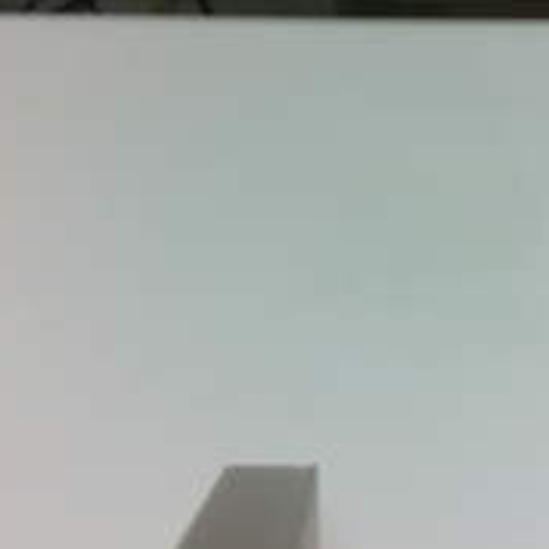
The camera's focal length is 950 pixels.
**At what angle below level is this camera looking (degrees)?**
82

